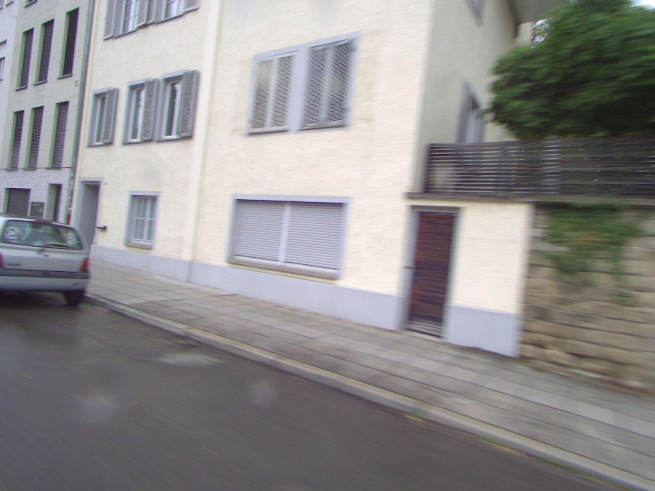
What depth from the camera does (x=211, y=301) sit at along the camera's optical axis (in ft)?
29.2

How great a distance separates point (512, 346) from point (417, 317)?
1.78m

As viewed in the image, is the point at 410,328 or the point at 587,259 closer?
the point at 587,259

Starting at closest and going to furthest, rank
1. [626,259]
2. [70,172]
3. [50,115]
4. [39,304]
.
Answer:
[626,259] → [39,304] → [70,172] → [50,115]

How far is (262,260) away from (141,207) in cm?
520

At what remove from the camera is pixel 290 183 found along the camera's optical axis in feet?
30.3

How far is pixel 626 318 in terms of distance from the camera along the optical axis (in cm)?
554

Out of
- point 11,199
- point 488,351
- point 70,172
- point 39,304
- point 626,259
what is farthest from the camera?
point 11,199

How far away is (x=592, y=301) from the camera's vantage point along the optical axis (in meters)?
5.80

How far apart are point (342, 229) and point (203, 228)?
168 inches

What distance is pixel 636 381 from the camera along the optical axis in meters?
5.47

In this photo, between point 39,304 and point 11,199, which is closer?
point 39,304

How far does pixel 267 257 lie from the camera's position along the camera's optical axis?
9577 mm

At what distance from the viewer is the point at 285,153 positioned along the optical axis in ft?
30.7

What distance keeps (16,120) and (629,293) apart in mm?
21451

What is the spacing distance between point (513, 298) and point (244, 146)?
7028mm

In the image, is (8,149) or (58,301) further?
(8,149)

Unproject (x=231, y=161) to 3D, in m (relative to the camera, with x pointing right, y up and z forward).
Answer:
(-2.41, 2.06, 10.39)

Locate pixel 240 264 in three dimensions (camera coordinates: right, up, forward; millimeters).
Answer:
(-2084, -442, 9820)

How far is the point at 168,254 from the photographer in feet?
37.9

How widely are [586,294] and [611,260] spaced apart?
587 mm

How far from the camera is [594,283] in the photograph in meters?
5.82

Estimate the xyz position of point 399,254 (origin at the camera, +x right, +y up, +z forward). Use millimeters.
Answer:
(1363, -164, 7579)
